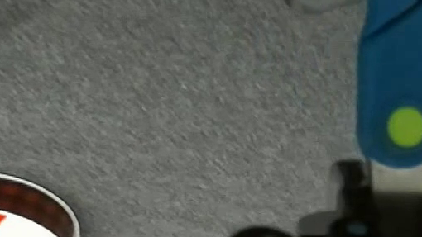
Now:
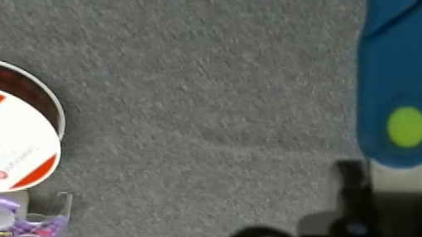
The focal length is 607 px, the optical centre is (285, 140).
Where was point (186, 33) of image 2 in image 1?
[197, 134]
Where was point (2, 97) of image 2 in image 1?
[4, 216]
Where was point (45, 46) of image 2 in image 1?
[48, 157]
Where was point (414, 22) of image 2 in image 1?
moved
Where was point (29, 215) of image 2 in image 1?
out of view
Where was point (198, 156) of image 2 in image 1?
out of view
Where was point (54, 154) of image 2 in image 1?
out of view
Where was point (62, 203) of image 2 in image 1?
out of view
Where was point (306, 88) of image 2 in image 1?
hidden
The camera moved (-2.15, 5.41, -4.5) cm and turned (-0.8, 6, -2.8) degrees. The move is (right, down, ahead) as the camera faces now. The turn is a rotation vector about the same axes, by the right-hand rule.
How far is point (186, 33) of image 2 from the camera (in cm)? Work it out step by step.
In image 1: (197, 134)
Lens distortion: small
Without the rotation = (197, 134) rotated by (0.8, -6, 2.8) degrees = (131, 119)
Disparity in y = 119 - 33 = 86 px
Pixels from centre = 119 - 140 = -21 px
Depth = (focal length * move down - pixels from centre * move ahead) / disparity = (607 * 5.41 - (-21) * (-4.5)) / 86 = (3283.87 - 94.5) / 86 = 3189.37 / 86 = 37.1 cm
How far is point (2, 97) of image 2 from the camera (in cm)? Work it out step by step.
In image 1: (4, 216)
Lens distortion: small
Without the rotation = (4, 216) rotated by (0.8, -6, 2.8) degrees = (-80, 195)
Disparity in y = 195 - 97 = 98 px
Pixels from centre = 195 - 140 = 55 px
Depth = (focal length * move down - pixels from centre * move ahead) / disparity = (607 * 5.41 - 55 * (-4.5)) / 98 = (3283.87 - (-247.5)) / 98 = 3531.37 / 98 = 36.0 cm
